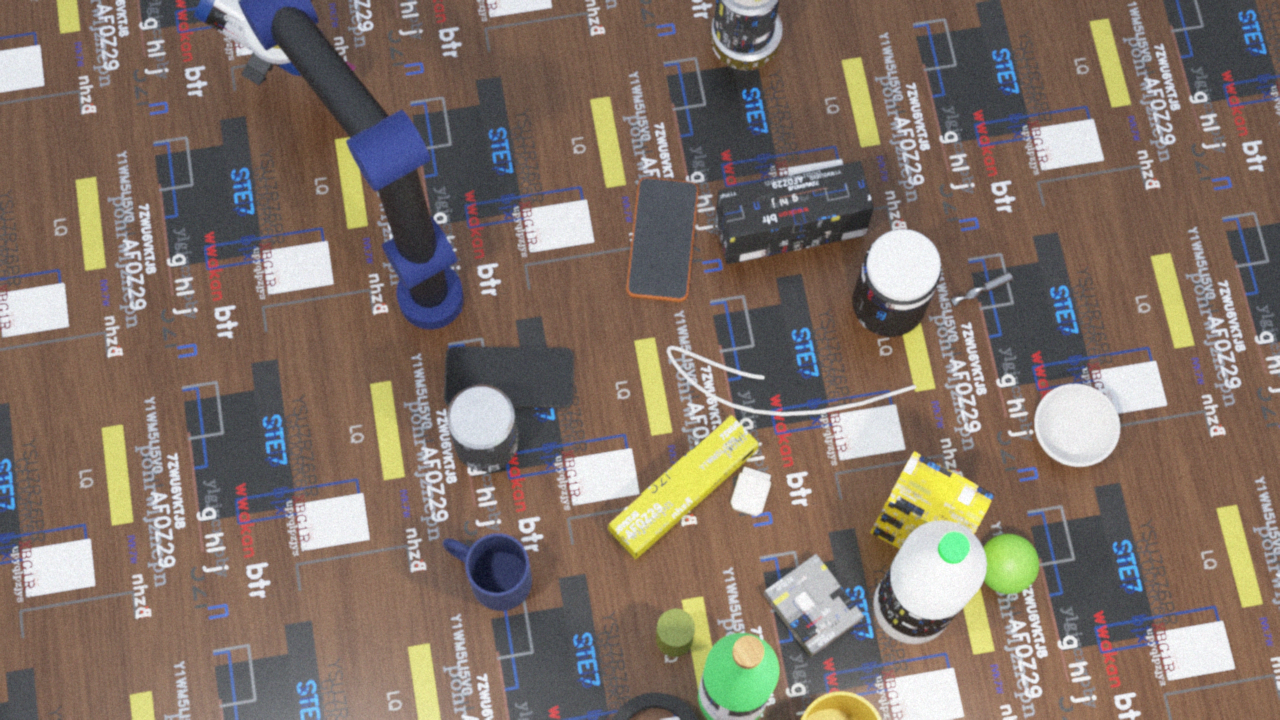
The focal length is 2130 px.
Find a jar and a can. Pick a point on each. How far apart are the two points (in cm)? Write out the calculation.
Jar: pixel (896, 283), depth ≈ 235.8 cm
Can: pixel (483, 427), depth ≈ 233.6 cm
Offset in the image plane ≈ 48.2 cm
Depth offset = 235.8 − 233.6 = 2.2 cm
Straight-line distance = √(offset in the image plane² + depth offset²) = √(48.2² + 2.2²) = 48.3 cm
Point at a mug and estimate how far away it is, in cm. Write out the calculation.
Position in the image: (495, 569)
Edges: (479, 539), (519, 604)
Span in pixels = √((519 − 479)² + (604 − 539)²) = 76 px
Actual span ≈ 8.3 cm
Distance = focal length × actual span ÷ span in pixels = 2130 × 8.3 ÷ 76 = 232.6 cm
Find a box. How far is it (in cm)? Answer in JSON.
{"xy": [929, 501], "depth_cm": 226.5}
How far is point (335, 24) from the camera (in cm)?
259.8
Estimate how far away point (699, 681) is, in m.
2.37
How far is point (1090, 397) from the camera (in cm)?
244.3
